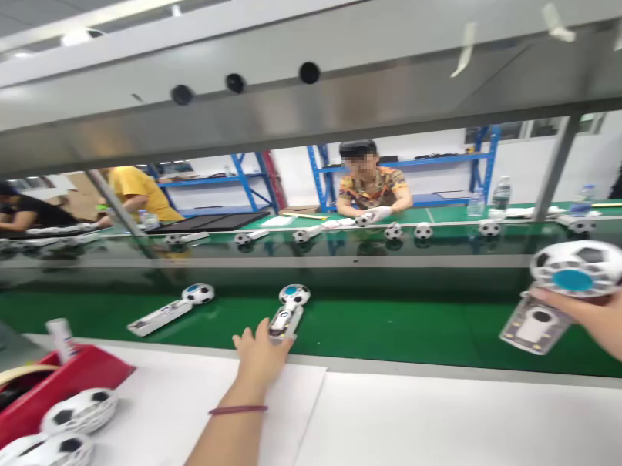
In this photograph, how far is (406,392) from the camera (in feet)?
0.896

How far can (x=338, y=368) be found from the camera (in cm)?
34.2

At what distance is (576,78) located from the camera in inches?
25.83

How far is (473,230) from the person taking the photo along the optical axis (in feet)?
3.568

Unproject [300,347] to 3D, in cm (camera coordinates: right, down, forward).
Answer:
(-1.8, 27.3, 42.0)

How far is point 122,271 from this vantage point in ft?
5.347

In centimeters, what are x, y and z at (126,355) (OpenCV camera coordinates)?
(-32.7, 29.6, 47.4)

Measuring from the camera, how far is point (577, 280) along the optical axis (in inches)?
6.33

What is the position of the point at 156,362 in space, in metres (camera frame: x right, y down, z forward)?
(-0.260, 0.296, 0.437)

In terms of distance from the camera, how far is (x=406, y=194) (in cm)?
119.0

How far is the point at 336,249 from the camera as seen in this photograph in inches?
155.23

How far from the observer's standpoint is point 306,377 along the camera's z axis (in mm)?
335
